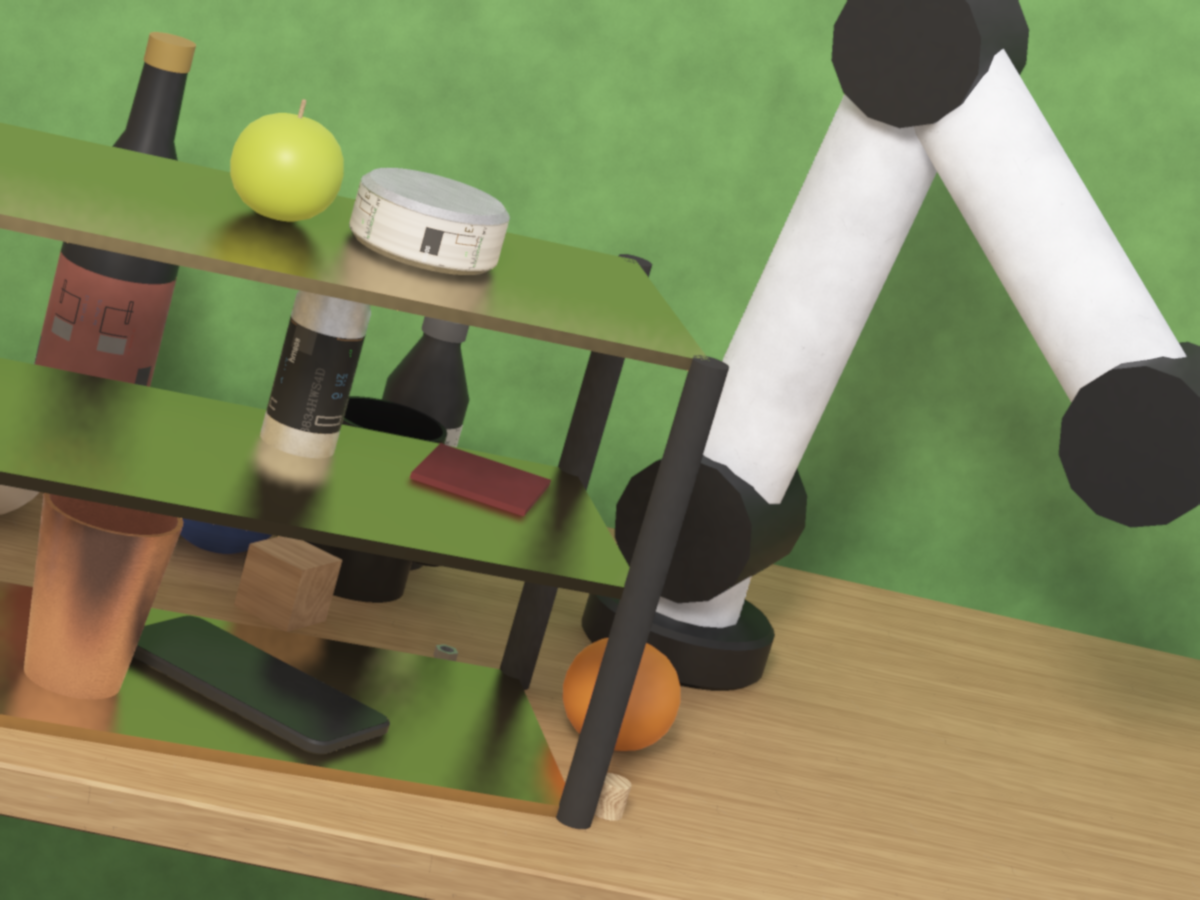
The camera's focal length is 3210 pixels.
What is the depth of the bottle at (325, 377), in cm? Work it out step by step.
True size ≈ 4.2 cm
Edge pixels: (278, 366), (351, 384)
Size in the image = √((351 − 278)² + (384 − 366)²) = 75 px
Depth = focal length × true size / size in the image = 3210 × 4.2 / 75 = 179.8 cm
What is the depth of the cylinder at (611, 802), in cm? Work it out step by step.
True size ≈ 2.5 cm
Edge pixels: (607, 819), (620, 776)
Size in the image = √((620 − 607)² + (819 − 776)²) = 45 px
Depth = focal length × true size / size in the image = 3210 × 2.5 / 45 = 178.3 cm
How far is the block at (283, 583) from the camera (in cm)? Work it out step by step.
True size ≈ 5.7 cm
Edge pixels: (242, 572), (331, 596)
Size in the image = √((331 − 242)² + (596 − 572)²) = 92 px
Depth = focal length × true size / size in the image = 3210 × 5.7 / 92 = 198.9 cm
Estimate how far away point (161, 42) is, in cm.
201.8
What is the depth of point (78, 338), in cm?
205.2
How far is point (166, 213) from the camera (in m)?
1.716
